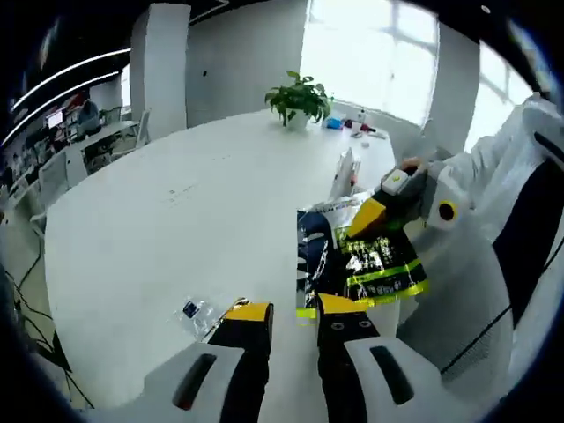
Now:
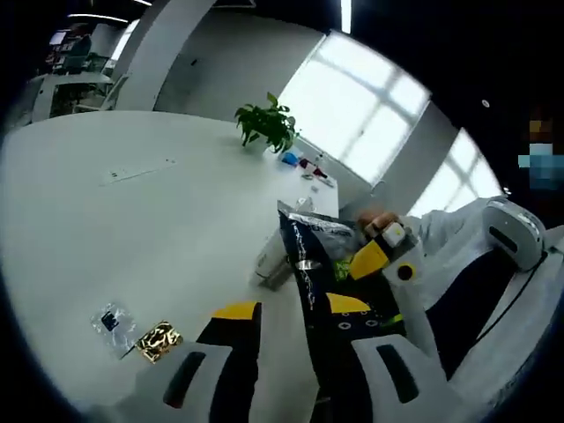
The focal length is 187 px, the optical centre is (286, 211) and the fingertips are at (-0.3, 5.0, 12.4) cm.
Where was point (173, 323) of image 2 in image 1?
[249, 298]
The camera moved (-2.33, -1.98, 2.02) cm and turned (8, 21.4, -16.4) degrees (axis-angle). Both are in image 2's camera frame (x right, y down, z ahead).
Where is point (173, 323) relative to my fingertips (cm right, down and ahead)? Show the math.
Same point in image 1: (249, 298)
Lens distortion: too large to triangulate
Estimated depth ≈ 18.2 cm
Right of the camera ≈ -15.2 cm
Down from the camera ≈ 15.1 cm
Offset = (right, down, depth) − fingertips = (-15.2, 15.1, 18.2) − (-0.3, 5.0, 12.4) = (-14.9, 10.1, 5.8) cm
Would closing now pinch that exact spot? no
